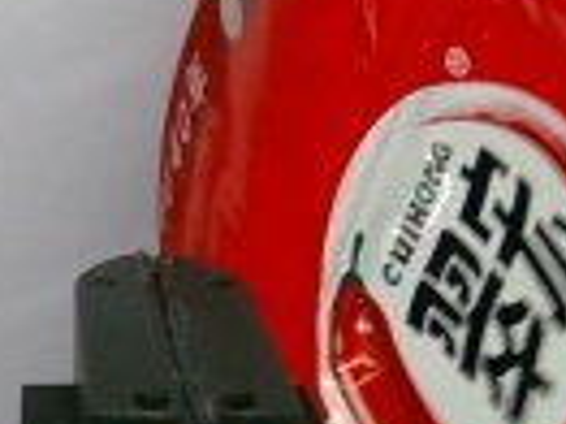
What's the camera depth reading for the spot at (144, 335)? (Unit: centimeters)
9.4 cm
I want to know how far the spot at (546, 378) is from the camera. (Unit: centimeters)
15.6 cm
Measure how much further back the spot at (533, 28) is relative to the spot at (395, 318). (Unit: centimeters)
2.5 cm
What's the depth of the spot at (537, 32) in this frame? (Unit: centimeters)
17.9 cm
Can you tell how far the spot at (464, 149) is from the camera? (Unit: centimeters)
17.0 cm
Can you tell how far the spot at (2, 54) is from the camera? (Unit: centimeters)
17.2 cm
